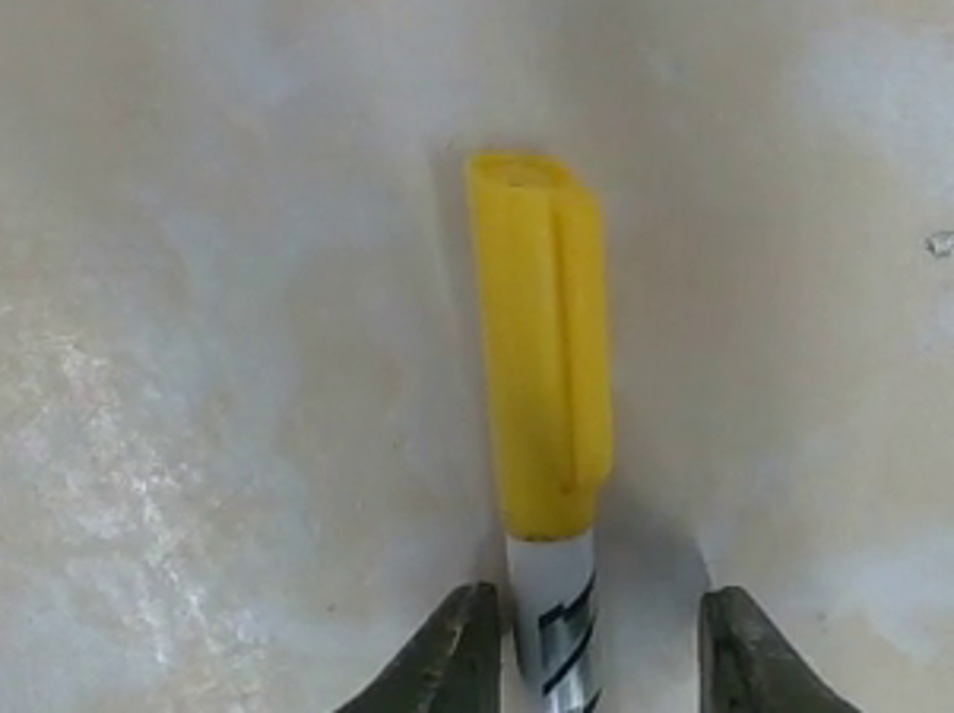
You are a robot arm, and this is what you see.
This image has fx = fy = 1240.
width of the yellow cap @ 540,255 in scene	1.3 centimetres
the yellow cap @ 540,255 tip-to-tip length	4.2 centimetres
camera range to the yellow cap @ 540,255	12.8 centimetres
